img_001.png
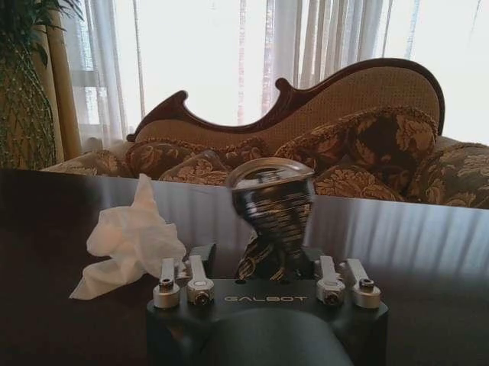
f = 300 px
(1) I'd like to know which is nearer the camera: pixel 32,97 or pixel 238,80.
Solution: Pixel 32,97, by the look of it.
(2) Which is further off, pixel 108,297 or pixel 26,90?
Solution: It would be pixel 26,90.
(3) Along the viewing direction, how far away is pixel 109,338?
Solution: Estimated at 0.6 feet.
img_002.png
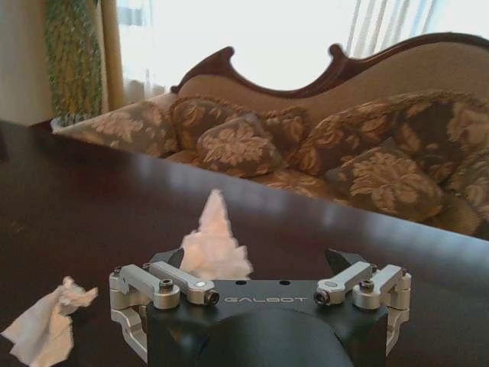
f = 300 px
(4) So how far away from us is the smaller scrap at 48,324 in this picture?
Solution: Estimated at 0.8 feet.
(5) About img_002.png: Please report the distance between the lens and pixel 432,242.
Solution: Close to 1.3 feet.
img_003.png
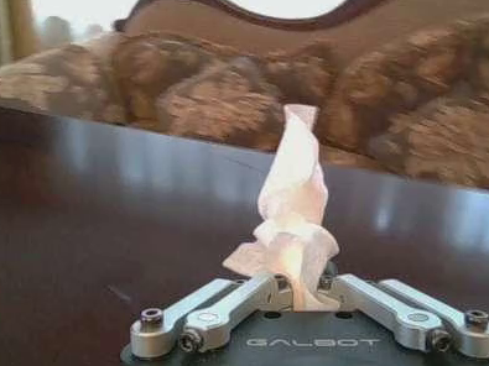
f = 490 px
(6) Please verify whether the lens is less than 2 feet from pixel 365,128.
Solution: no
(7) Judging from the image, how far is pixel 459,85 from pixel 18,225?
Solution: Somewhere around 4.0 feet.
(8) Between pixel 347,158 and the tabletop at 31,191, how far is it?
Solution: Straight line: 3.4 feet.
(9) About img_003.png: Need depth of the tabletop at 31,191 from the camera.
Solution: About 1.3 feet.
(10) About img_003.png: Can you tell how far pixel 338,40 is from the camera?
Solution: I'd say 4.9 feet.
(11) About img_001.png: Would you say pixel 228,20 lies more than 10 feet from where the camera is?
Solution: no
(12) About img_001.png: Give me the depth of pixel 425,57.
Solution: I'd estimate 6.3 feet.
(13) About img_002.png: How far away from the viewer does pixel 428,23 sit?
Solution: I'd estimate 5.8 feet.
